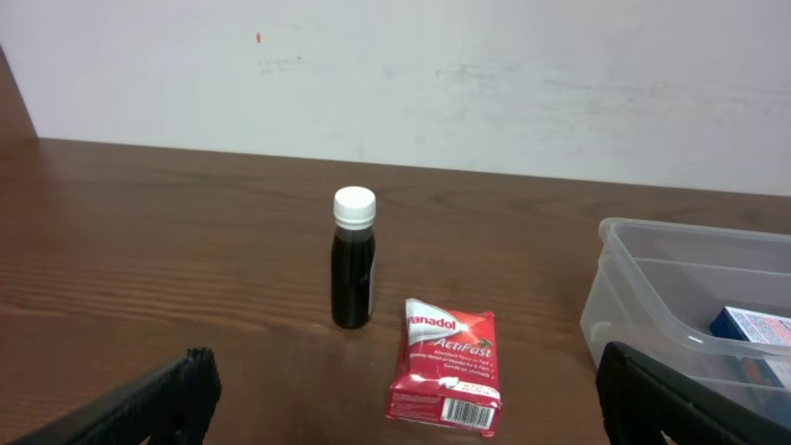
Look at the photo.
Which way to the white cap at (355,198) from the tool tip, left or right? Left, I think.
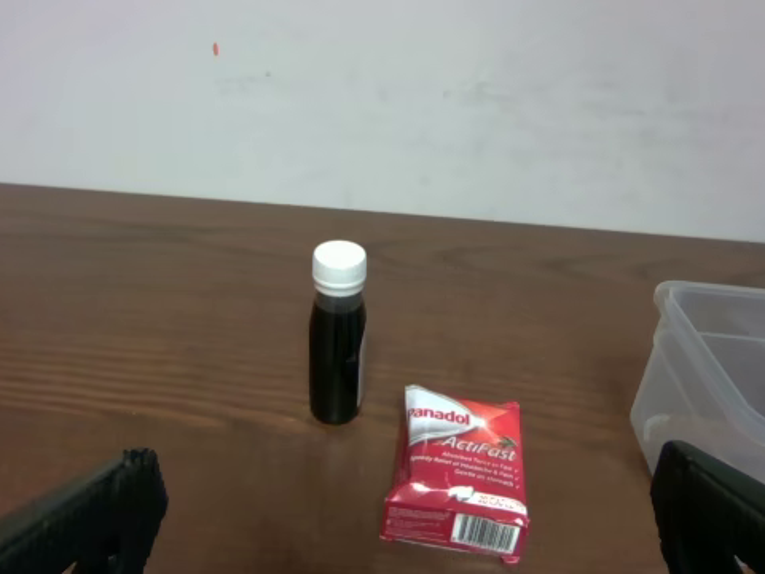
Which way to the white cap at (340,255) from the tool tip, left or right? Left, I think.
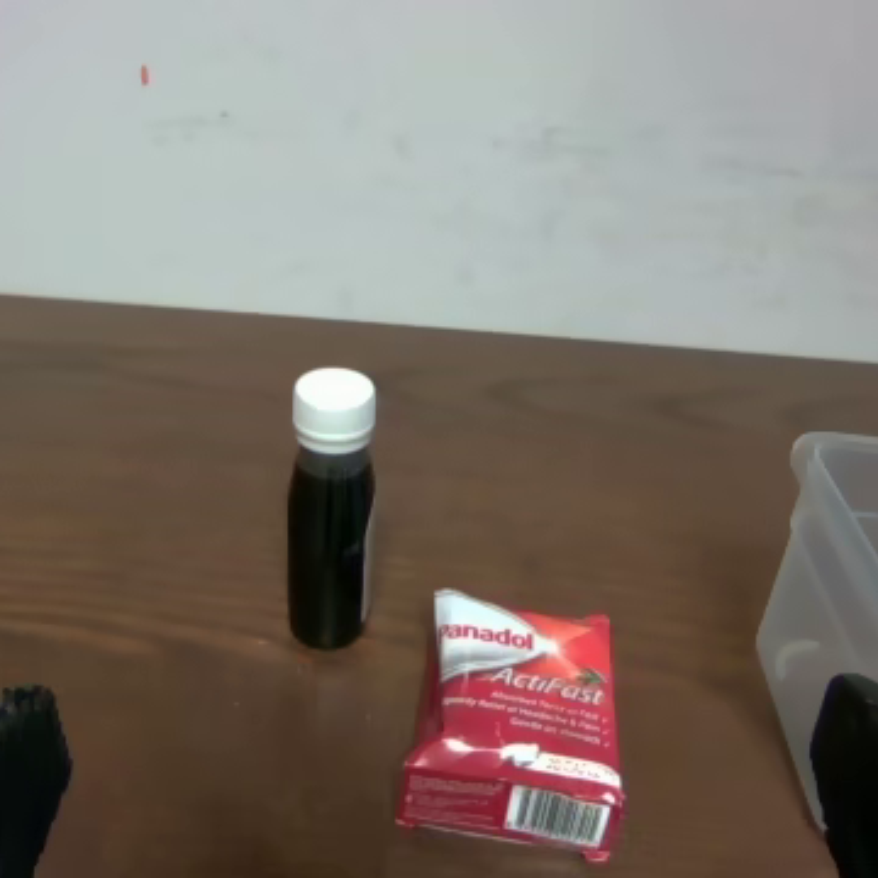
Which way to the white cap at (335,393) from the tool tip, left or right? Left, I think.
